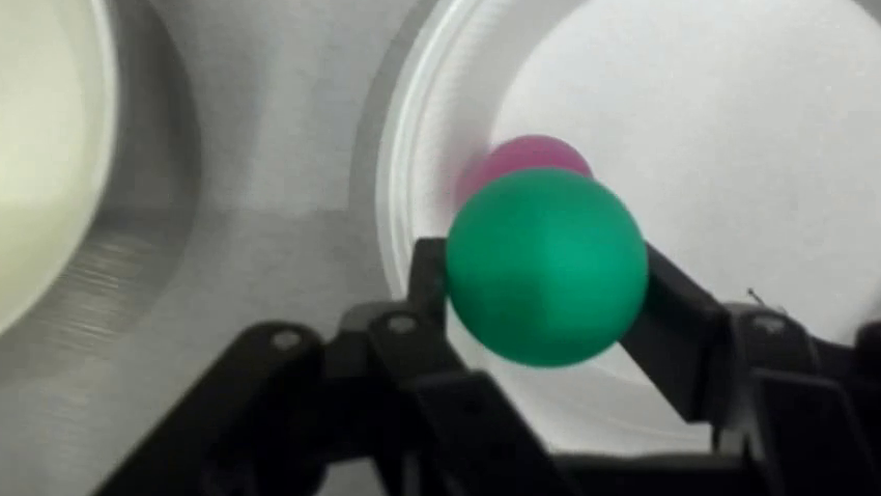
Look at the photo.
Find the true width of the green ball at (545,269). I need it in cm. Maybe 3.9 cm.
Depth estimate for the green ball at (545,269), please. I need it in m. Estimated at 0.146 m.
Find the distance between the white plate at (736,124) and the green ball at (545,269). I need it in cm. It's about 15.7 cm.
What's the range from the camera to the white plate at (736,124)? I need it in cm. About 26.8 cm.
